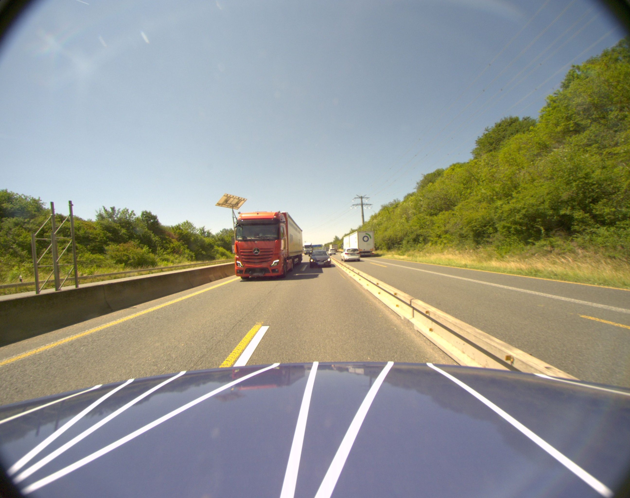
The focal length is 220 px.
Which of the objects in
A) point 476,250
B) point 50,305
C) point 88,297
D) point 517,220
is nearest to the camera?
point 50,305

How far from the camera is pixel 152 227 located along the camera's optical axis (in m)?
47.4

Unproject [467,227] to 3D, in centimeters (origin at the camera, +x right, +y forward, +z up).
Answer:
(1192, 1739, 185)

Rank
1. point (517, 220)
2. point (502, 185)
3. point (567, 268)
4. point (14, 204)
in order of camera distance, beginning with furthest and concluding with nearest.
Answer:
point (14, 204) > point (502, 185) > point (517, 220) > point (567, 268)

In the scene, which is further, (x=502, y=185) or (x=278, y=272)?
(x=502, y=185)

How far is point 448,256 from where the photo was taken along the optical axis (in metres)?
19.4

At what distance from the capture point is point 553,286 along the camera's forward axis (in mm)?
7917

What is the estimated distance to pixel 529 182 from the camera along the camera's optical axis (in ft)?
52.3

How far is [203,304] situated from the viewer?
7.24 meters

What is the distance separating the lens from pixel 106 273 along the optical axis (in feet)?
87.7

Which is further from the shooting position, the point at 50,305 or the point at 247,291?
the point at 247,291

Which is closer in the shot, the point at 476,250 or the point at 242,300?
the point at 242,300

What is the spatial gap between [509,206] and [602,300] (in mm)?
12018

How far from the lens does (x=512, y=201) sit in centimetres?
1412

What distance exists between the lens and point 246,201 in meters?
21.0

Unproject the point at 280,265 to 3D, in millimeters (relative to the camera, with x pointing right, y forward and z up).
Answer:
(-1846, 11497, -717)

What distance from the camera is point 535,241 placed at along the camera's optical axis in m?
13.0

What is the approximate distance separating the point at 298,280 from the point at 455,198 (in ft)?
79.1

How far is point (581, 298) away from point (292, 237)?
1392cm

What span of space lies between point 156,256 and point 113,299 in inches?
1614

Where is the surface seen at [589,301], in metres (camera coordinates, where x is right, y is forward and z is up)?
(7.20, 5.83, -1.31)

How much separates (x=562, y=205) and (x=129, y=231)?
54.7 meters

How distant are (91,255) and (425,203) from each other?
144ft
